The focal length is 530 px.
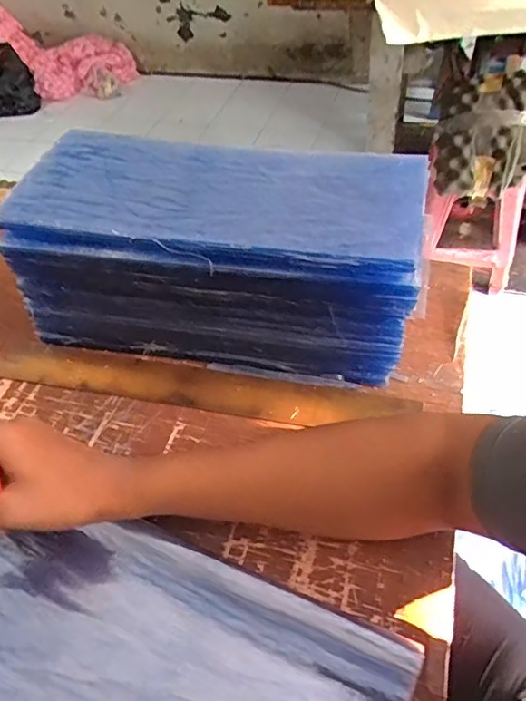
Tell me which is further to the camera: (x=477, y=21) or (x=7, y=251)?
(x=477, y=21)

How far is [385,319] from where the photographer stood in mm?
457

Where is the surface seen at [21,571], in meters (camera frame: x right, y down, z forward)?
(-0.186, 0.170, 0.408)

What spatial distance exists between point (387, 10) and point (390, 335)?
1.28 meters

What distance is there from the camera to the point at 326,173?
0.50 m

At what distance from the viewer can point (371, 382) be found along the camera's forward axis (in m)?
0.52

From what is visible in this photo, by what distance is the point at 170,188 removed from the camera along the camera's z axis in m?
0.51

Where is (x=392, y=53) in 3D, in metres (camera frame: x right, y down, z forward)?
(0.401, -0.915, 1.679)

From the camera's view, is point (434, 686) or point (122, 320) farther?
point (122, 320)

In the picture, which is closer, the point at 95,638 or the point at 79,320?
the point at 95,638

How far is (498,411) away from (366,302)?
7.219 feet

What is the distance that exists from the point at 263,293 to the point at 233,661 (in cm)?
28.7

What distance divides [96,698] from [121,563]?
0.09 metres

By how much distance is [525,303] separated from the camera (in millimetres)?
1926

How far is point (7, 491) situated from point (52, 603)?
9.6 cm

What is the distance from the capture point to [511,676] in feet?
1.66

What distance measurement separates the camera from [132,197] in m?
0.50

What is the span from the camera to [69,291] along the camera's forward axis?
1.714ft

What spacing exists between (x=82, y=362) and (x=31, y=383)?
0.175 ft

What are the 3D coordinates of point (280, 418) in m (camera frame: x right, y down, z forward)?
(0.017, 0.065, 0.506)

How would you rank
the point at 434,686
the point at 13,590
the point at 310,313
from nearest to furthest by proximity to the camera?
1. the point at 434,686
2. the point at 13,590
3. the point at 310,313

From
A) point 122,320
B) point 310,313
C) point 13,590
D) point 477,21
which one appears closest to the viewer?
point 13,590

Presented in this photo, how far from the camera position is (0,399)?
543mm
